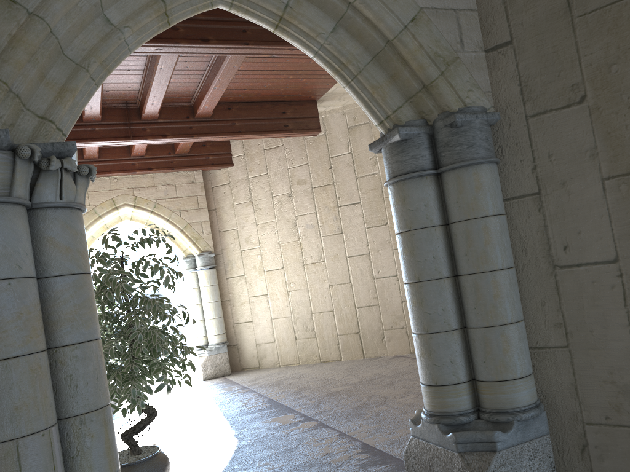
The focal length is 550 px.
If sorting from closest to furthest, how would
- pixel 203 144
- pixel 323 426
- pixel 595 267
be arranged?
pixel 595 267, pixel 323 426, pixel 203 144

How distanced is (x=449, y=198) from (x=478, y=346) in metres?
0.65

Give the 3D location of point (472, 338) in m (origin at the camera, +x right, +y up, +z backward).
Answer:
(0.68, -0.33, -2.36)

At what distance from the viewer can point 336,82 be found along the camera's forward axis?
20.6 feet

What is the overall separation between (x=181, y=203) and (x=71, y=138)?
7.01ft

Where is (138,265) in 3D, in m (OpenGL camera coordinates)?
(-0.99, -0.02, -3.07)

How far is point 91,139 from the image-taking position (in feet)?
18.8

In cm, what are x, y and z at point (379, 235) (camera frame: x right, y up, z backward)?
(84, 34, -708)

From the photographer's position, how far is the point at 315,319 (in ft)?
24.4

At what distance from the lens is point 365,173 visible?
712cm

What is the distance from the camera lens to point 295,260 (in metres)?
7.53

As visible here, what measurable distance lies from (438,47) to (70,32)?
1446mm

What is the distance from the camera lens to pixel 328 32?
2313 millimetres

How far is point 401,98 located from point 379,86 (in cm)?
12

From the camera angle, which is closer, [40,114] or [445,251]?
[40,114]

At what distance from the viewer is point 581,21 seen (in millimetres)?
2237

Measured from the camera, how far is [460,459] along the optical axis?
226 cm

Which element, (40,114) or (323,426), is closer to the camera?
(40,114)

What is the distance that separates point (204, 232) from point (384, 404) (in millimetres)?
4107

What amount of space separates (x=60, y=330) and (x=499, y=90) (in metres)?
2.06

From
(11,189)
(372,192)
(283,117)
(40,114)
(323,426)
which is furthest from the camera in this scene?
(372,192)

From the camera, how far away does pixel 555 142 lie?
2332mm
